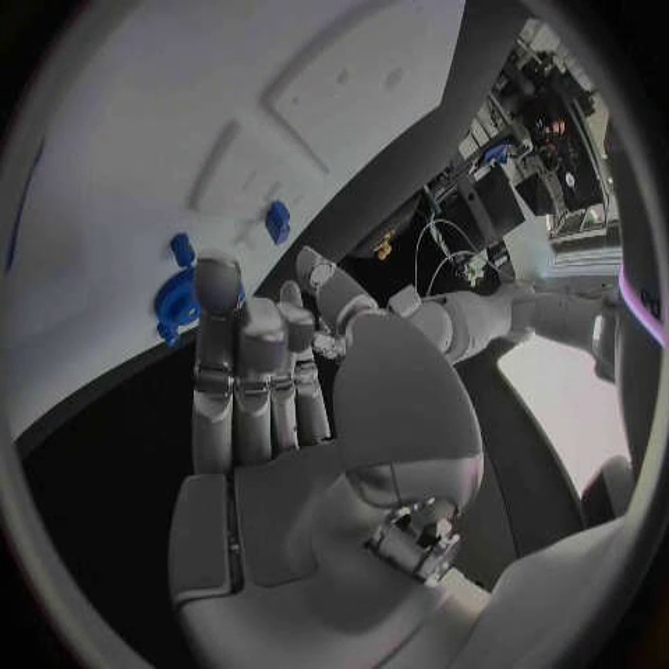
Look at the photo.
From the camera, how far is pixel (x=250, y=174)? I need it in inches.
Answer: 4.0
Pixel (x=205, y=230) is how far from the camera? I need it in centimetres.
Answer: 11.7
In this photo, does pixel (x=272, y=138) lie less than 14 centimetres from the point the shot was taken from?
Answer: Yes
